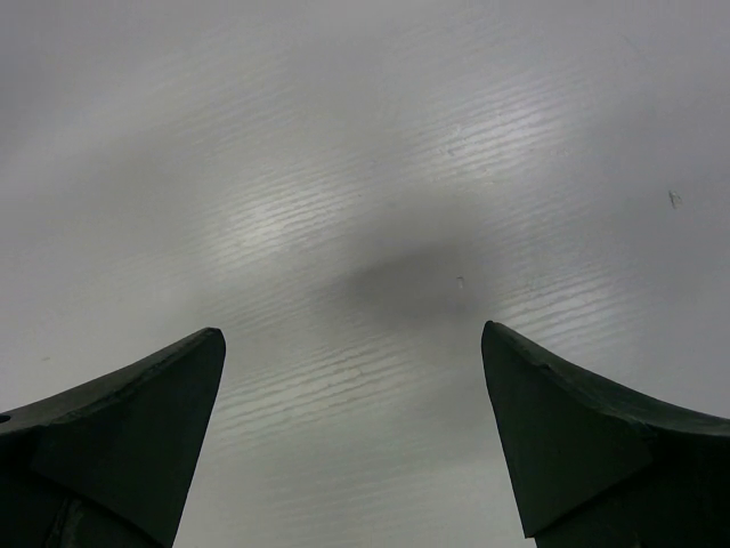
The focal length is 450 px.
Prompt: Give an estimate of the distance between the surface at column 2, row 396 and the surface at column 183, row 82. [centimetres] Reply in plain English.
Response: I'd say 19.5 centimetres.

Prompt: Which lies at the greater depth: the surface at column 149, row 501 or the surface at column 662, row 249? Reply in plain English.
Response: The surface at column 662, row 249 is farther.

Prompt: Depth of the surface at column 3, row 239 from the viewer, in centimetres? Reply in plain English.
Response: 22.4 centimetres or so.

